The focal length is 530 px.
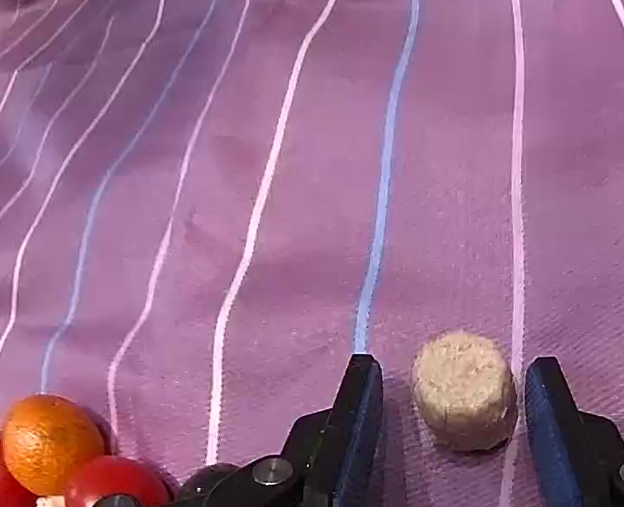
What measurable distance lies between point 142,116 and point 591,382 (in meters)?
0.220

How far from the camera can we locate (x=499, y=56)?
17.8 cm

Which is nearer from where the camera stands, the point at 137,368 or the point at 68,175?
the point at 137,368

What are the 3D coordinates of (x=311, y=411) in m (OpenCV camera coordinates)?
(-0.002, 0.043, 0.143)

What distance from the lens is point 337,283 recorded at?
0.159 m

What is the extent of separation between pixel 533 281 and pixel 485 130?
0.057 m

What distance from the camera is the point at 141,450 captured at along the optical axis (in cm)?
15.8

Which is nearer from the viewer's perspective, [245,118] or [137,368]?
[137,368]

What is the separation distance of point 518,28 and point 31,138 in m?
0.272

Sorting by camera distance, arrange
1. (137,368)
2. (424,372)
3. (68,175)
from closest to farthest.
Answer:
(424,372)
(137,368)
(68,175)

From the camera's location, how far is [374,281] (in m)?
0.155

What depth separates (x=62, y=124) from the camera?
276 mm

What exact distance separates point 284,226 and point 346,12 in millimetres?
113

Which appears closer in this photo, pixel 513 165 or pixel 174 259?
pixel 513 165

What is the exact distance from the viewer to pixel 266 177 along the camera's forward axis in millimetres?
188

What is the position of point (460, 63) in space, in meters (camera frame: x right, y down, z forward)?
(0.053, -0.071, 0.183)

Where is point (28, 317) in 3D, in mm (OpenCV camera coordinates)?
(-127, 28, 209)

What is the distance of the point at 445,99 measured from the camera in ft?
0.580

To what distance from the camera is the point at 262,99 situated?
0.676 feet

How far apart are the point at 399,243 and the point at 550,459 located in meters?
0.085

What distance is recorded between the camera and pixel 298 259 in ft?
0.551

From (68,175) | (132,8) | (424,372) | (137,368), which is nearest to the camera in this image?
(424,372)

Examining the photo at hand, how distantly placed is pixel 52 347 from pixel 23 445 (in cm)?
6.1
